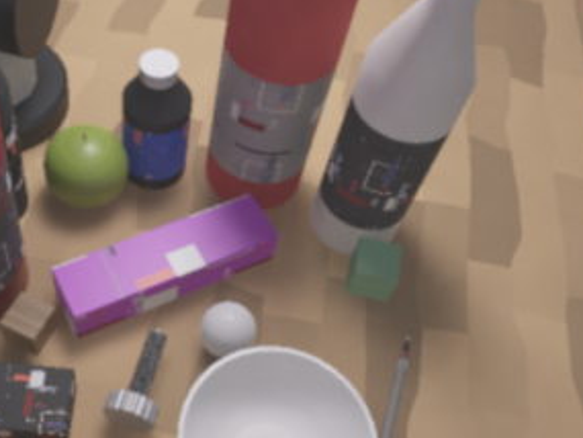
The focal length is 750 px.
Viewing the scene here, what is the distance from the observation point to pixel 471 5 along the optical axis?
0.471m

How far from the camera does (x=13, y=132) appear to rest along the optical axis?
0.539 metres

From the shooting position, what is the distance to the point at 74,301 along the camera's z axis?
0.540 m

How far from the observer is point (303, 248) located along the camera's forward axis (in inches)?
25.64

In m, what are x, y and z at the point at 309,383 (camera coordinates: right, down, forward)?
(0.012, 0.120, 0.551)

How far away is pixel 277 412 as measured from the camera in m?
0.557

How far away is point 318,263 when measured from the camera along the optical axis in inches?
25.42

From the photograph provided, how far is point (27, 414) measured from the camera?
0.484 meters

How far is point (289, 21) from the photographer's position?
1.617ft

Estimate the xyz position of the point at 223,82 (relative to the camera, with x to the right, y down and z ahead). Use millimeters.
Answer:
(-52, -104, 571)

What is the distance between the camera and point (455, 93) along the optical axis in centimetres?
50.8

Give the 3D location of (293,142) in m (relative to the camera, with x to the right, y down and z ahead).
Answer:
(0.000, -0.061, 0.598)
